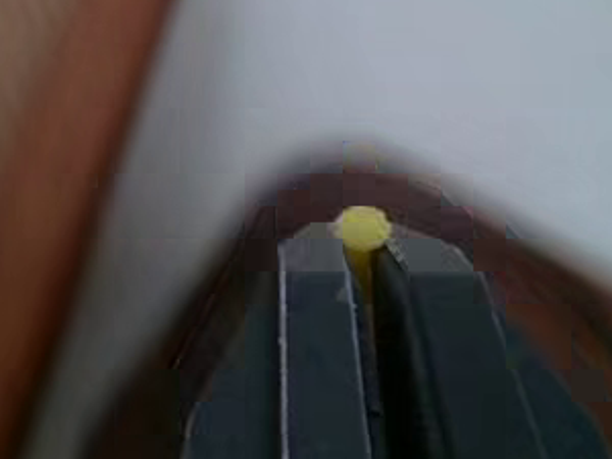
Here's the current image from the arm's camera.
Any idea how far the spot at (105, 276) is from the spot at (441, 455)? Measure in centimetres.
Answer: 9.3 centimetres
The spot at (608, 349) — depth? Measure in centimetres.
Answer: 14.3 centimetres
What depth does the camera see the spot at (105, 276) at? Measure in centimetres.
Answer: 14.2 centimetres
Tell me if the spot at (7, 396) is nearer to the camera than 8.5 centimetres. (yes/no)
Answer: no
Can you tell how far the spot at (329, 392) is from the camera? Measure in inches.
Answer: 2.6 inches
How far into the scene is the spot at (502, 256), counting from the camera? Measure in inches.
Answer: 5.8 inches
